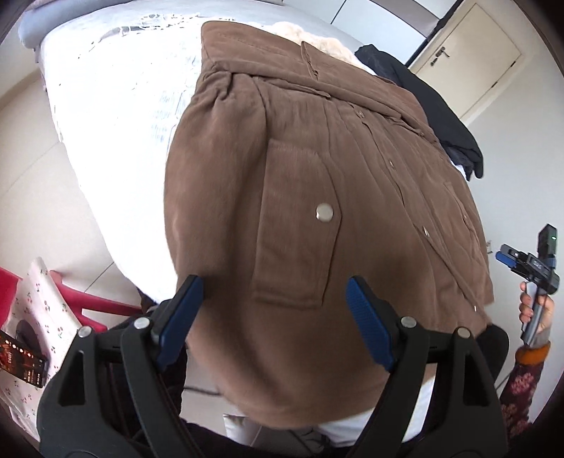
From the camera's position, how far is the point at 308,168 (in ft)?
0.612

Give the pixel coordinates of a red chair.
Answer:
(91,304)

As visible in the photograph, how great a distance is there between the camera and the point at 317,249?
0.504ft

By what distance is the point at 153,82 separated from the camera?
0.199 m

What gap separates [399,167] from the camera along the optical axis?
27.1 cm

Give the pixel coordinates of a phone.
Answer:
[24,360]

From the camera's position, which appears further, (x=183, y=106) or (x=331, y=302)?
(x=183, y=106)

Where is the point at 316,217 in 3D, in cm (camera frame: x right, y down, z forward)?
(2.6, -0.9, 16.5)

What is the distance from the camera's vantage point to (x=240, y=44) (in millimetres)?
240

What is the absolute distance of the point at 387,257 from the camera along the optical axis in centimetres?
17.2

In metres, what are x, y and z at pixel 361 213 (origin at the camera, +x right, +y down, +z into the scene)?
(0.071, -0.014, 0.185)

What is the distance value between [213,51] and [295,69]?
0.407 ft

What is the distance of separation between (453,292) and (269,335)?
0.225 metres

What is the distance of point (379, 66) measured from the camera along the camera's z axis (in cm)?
57.7

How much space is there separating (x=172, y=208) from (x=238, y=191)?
0.154 feet

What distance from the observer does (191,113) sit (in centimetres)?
16.5

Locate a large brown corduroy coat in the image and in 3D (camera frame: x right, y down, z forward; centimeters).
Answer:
(300, 176), at (1.6, -4.4, 17.9)

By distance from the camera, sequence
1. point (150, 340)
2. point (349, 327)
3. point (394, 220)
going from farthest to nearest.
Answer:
1. point (394, 220)
2. point (349, 327)
3. point (150, 340)

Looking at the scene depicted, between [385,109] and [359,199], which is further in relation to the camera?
[385,109]

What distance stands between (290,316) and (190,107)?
0.195m
